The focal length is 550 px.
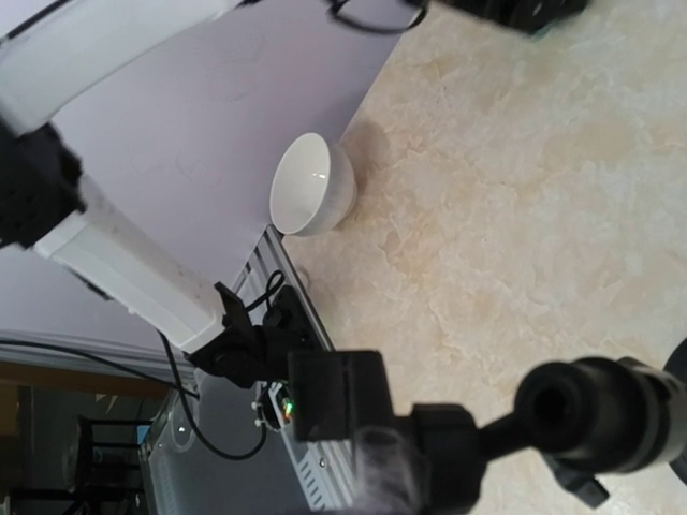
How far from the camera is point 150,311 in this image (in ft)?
1.567

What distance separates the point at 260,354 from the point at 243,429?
19.9 centimetres

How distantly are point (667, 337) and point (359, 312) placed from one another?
12.60 inches

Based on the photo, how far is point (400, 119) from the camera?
58.6 cm

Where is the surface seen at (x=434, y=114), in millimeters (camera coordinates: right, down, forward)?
(98, -147, 544)

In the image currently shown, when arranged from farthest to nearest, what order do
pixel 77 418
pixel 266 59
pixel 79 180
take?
pixel 77 418 → pixel 266 59 → pixel 79 180

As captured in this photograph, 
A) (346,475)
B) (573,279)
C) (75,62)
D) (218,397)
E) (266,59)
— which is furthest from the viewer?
(218,397)

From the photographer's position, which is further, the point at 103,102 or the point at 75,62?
the point at 103,102

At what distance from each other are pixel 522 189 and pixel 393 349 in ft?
0.640

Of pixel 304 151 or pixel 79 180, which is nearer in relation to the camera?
pixel 79 180

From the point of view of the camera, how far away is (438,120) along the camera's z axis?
21.16 inches

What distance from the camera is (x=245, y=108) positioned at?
659mm

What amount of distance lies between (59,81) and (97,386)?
1.552 metres

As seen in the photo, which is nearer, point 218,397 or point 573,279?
point 573,279

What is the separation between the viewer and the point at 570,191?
40.1 cm

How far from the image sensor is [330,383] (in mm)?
135

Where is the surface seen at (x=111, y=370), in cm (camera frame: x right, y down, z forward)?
(-35.2, 17.5, 80.4)

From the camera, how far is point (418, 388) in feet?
1.600

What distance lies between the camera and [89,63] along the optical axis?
326 mm

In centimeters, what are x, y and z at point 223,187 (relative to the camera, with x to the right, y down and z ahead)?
(-15.3, -9.5, 72.0)

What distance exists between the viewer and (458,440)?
0.105 meters

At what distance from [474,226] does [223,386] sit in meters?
0.474

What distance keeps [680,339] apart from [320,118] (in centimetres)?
52.0
